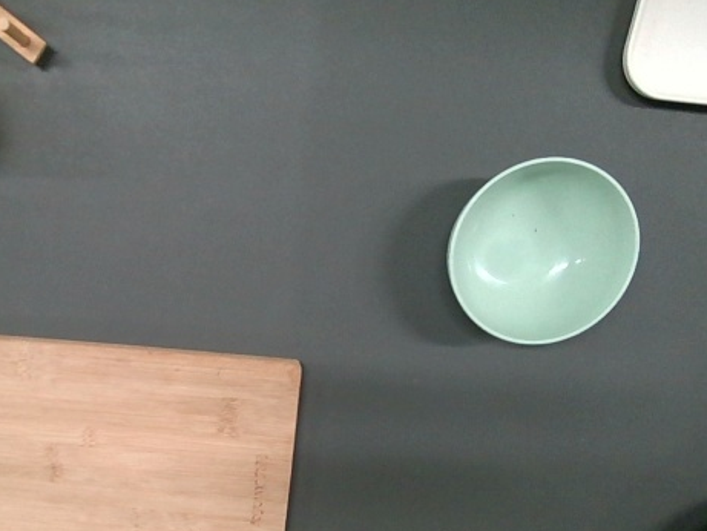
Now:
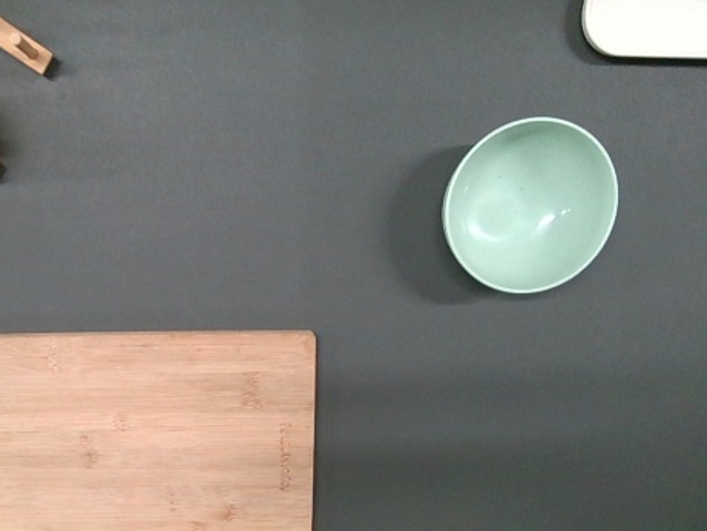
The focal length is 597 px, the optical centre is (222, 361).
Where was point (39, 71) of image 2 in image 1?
[30, 60]
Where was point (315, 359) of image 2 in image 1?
[299, 391]
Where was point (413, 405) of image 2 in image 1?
[399, 448]
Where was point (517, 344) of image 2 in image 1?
[516, 394]
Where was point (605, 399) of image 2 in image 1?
[603, 461]
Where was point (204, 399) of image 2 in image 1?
[178, 422]
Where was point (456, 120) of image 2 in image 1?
[472, 151]
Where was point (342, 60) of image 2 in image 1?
[356, 76]
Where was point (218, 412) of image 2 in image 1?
[192, 436]
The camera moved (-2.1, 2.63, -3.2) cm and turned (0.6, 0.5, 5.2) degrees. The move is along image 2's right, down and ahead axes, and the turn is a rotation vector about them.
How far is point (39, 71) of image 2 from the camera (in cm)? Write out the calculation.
Match in image 1: (30, 60)
Lens distortion: small
With the camera's turn undone = (30, 60) rotated by (-0.6, -0.5, -5.2) degrees = (-1, 86)
Shift in x = -1 − 39 = -40 px
Pixels from centre = -1 − 222 = -223 px
Depth = (focal length × move right − pixels from centre × move ahead) ÷ shift = (597 × (-2.1) − (-223) × (-3.2)) ÷ (-40) = (-1253.7 − 713.6) ÷ (-40) = -1967.3 ÷ (-40) = 49.2 cm
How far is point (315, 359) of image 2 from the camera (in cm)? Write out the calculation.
Match in image 1: (299, 391)
Lens distortion: small
With the camera's turn undone = (299, 391) rotated by (-0.6, -0.5, -5.2) degrees = (296, 390)
Shift in y = 390 − 359 = 31 px
Pixels from centre = 390 − 361 = 29 px
Depth = (focal length × move down − pixels from centre × move ahead) ÷ shift = (597 × 2.63 − 29 × (-3.2)) ÷ 31 = (1570.11 − (-92.8)) ÷ 31 = 1662.91 ÷ 31 = 53.6 cm
